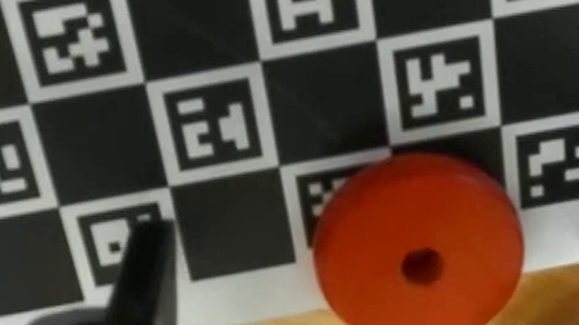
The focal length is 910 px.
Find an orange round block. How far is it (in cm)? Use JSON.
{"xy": [421, 236], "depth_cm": 15.7}
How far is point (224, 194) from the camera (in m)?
0.164
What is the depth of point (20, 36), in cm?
15.1
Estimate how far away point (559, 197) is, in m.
0.168
